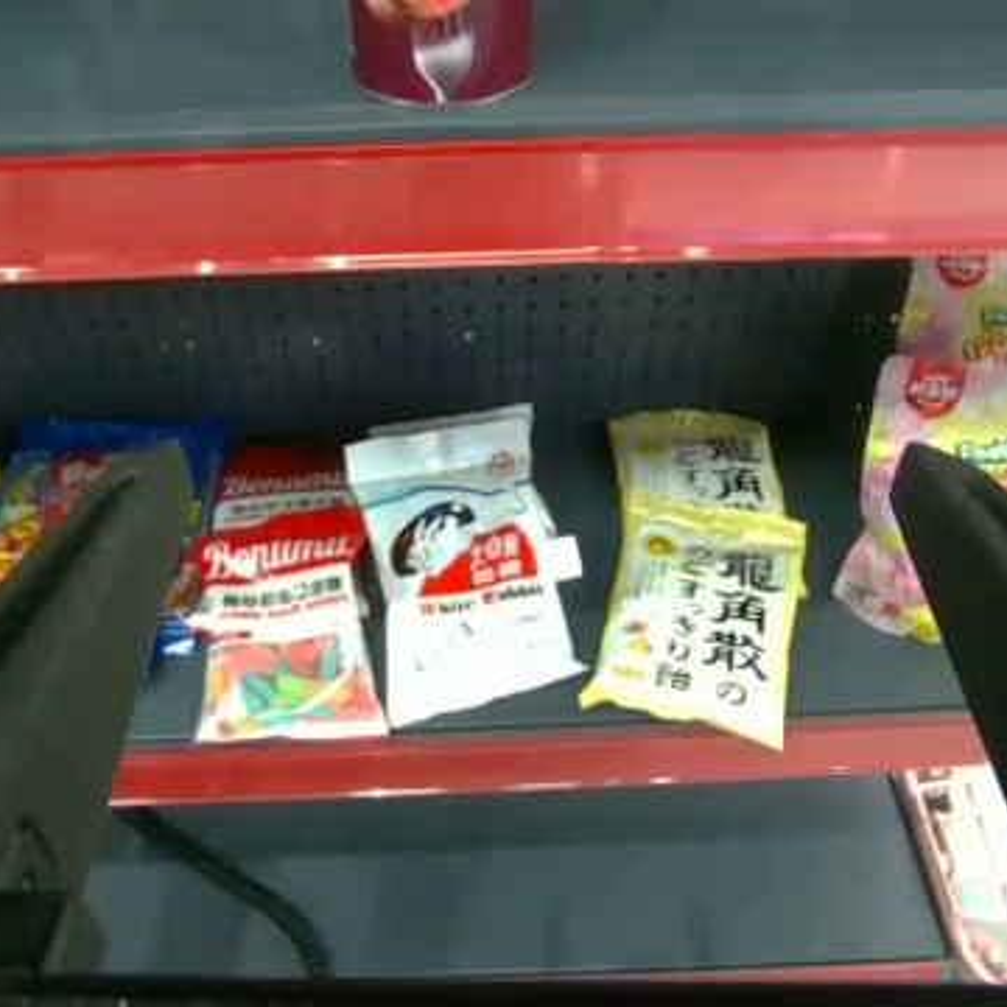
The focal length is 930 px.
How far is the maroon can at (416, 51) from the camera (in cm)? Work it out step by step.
Physical size ≈ 6.1 cm
Edges: (353, 51), (530, 51)
Apparent size = 530 - 353 = 177 px
Distance from the camera = focal length × physical size / apparent size = 930 × 6.1 / 177 = 32.1 cm
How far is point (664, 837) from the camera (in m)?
0.958
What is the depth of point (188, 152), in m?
0.305
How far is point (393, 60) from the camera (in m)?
0.310
